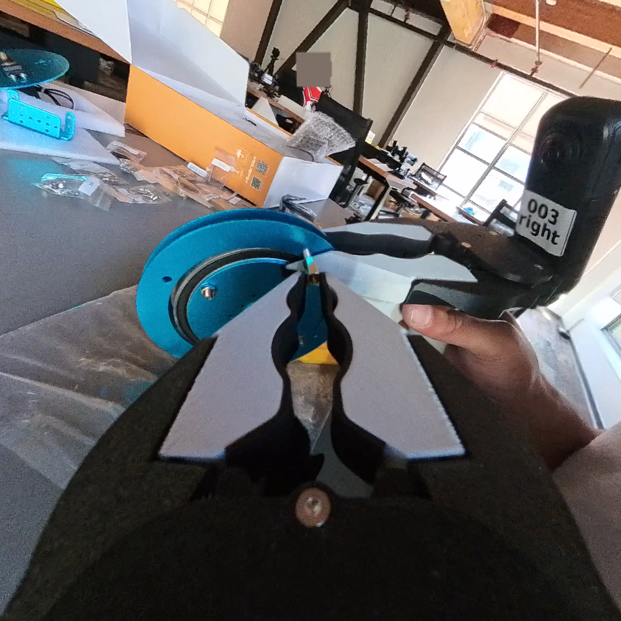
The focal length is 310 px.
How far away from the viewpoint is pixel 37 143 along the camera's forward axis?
332 mm

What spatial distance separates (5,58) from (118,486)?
1.800ft

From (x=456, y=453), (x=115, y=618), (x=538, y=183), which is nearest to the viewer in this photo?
(x=115, y=618)

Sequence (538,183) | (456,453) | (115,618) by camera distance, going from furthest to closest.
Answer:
(538,183) > (456,453) > (115,618)

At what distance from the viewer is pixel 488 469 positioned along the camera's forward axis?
6.1cm

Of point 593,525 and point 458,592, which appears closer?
point 458,592

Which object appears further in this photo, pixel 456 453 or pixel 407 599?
pixel 456 453

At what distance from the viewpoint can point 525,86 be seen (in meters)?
4.813

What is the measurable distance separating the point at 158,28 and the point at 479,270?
3.326 feet

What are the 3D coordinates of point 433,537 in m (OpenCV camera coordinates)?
(0.019, 0.035, 0.048)

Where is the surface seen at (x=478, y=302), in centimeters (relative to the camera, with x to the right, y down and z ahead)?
(8.6, -0.4, 15.9)

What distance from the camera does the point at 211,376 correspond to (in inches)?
3.22

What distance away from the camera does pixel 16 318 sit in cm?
18.3

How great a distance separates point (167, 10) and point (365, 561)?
1091 mm

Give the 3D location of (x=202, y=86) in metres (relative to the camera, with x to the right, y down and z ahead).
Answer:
(-0.226, -0.469, 0.651)

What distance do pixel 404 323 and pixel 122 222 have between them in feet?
0.904

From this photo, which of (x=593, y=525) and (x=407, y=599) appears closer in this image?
(x=407, y=599)

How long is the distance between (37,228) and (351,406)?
0.952 feet

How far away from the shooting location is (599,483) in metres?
0.203

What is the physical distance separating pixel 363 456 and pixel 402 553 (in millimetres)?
26

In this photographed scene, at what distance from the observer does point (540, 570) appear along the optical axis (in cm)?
4.5

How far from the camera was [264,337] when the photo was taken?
94 mm

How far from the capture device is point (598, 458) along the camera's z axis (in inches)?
8.59
